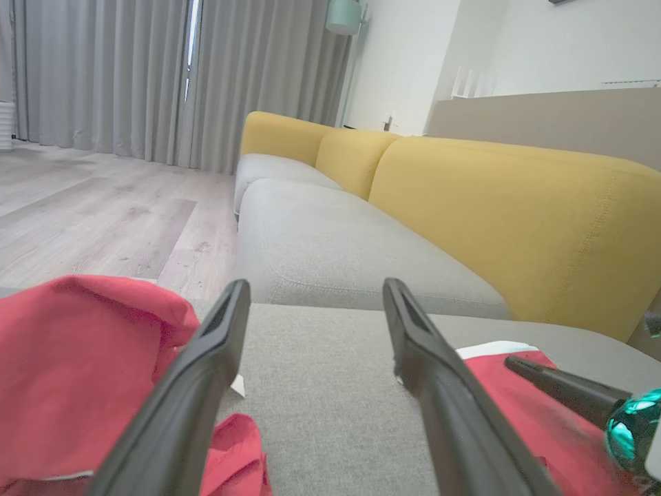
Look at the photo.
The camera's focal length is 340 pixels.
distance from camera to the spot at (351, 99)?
3.13 metres or so.
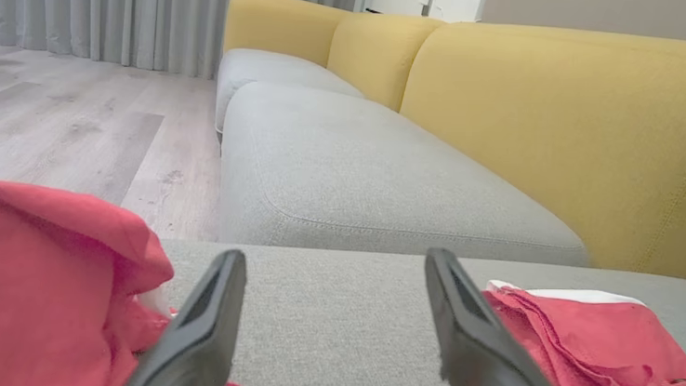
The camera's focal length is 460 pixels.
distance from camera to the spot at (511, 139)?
1.05 metres or so.
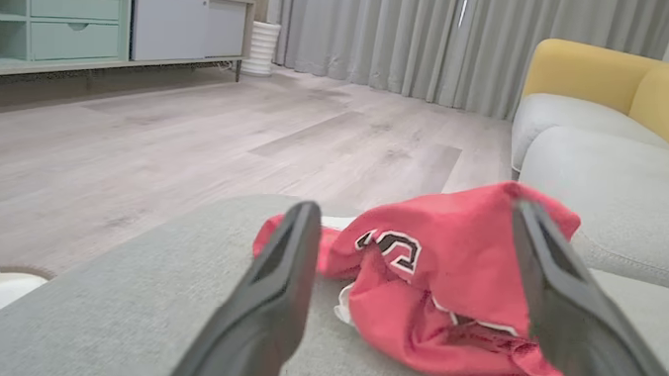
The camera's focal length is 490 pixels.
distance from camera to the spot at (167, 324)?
0.32 metres or so.
